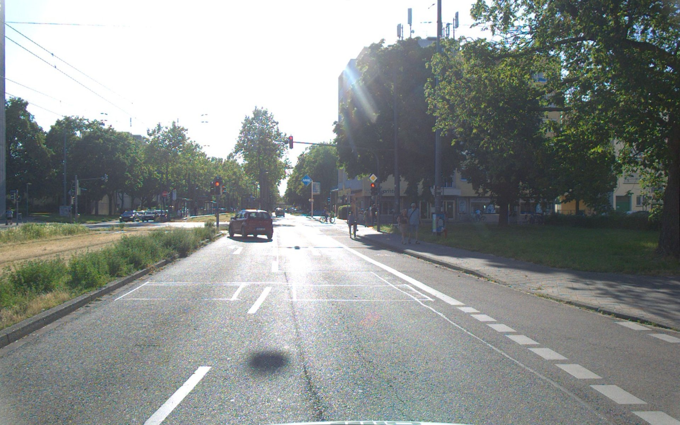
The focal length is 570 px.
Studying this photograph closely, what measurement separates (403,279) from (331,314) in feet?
15.8

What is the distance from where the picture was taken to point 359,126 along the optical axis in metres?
41.0

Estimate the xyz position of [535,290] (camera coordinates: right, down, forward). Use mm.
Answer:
(3721, 1516, 11196)

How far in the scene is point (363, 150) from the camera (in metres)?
40.3

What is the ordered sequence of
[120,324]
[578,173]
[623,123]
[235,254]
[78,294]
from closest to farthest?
[120,324] → [78,294] → [623,123] → [235,254] → [578,173]

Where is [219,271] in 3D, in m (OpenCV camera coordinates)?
(-3.06, 1.45, 13.85)

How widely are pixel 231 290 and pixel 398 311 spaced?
347cm

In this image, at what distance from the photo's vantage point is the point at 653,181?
21.5m

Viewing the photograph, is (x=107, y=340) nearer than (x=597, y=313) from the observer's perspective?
Yes

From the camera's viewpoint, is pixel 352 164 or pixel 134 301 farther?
pixel 352 164

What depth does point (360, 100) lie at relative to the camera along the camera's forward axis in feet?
139

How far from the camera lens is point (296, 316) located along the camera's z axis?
8.00 metres

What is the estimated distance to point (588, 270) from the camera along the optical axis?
13.4 metres

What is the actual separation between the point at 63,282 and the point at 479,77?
13070 millimetres

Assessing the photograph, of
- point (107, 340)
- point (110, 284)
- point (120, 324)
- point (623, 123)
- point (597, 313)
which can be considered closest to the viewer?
point (107, 340)

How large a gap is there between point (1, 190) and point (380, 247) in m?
64.7

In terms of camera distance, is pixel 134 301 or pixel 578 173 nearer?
pixel 134 301

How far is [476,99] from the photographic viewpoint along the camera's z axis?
19770 millimetres

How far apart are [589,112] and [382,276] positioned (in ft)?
29.2

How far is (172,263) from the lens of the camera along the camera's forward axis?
15886 millimetres

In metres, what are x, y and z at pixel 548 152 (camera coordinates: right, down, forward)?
(6.97, -1.84, 19.62)

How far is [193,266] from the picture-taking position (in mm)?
15093

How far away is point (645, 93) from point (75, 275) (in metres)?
12.3
